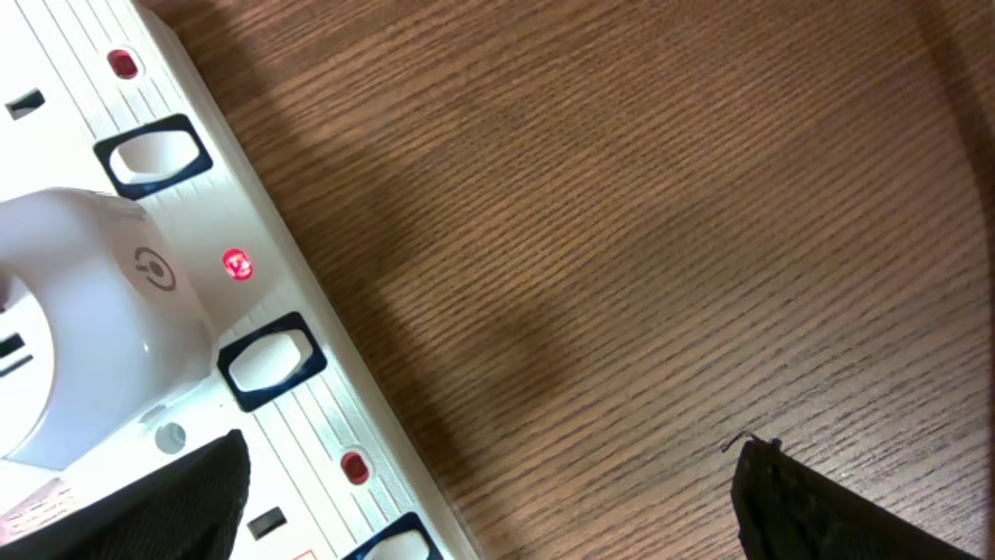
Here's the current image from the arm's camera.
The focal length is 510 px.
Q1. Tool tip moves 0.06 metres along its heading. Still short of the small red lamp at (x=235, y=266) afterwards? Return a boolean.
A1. false

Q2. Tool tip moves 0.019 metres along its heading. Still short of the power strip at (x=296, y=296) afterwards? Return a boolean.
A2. true

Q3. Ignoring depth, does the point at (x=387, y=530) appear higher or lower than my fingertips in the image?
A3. lower

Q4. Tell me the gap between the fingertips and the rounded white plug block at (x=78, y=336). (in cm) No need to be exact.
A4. approx. 7 centimetres

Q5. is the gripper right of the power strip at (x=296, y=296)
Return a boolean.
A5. true

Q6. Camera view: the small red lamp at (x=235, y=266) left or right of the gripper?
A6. left

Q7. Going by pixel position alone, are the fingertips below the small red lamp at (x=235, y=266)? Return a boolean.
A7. true

